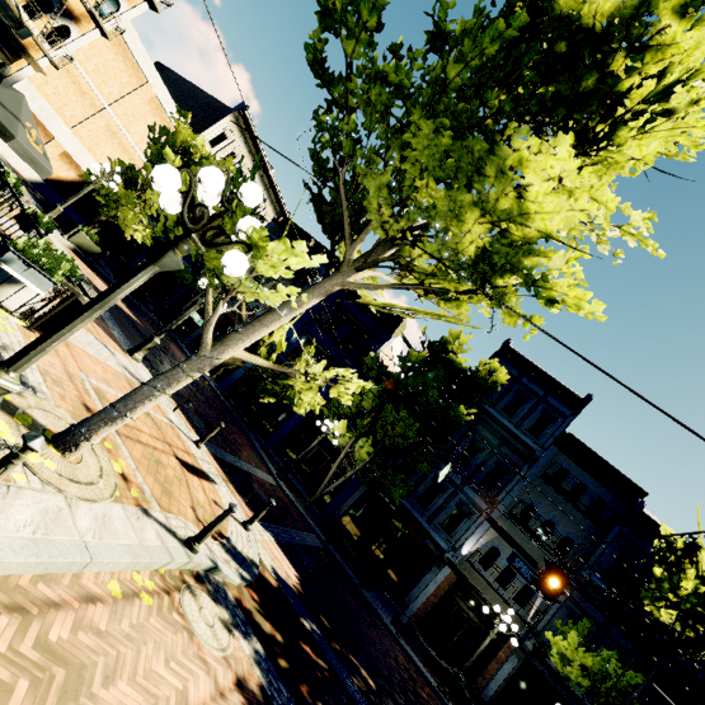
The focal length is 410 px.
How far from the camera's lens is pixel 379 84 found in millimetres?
3925

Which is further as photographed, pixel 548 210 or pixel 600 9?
pixel 600 9

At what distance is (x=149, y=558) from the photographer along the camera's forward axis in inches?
202

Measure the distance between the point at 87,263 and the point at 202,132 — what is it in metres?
13.8

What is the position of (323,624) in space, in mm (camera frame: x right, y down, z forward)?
(-665, 6147, 9593)

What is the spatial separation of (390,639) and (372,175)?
15.6 metres

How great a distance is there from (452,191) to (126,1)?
22.0 m

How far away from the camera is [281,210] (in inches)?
1390

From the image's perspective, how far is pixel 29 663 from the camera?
3.11 meters

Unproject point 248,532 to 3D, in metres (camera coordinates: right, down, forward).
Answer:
(-2.40, 4.12, 9.57)

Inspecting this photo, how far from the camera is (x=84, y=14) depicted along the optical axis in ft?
54.7

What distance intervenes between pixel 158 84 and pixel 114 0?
4962 mm

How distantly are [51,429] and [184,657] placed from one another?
3.21 m

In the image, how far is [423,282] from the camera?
545 cm

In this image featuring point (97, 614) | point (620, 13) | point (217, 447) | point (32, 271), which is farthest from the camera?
point (217, 447)

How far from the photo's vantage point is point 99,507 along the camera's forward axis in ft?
16.5

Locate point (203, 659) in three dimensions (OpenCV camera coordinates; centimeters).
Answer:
(-173, 357, 492)

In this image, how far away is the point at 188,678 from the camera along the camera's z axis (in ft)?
14.6

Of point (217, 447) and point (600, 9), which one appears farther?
point (217, 447)

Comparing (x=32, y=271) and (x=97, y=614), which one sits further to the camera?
(x=32, y=271)

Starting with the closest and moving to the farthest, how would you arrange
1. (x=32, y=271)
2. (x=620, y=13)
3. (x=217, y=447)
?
(x=620, y=13) → (x=32, y=271) → (x=217, y=447)

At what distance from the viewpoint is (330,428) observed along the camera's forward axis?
19.4 metres

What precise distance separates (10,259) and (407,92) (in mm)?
6062
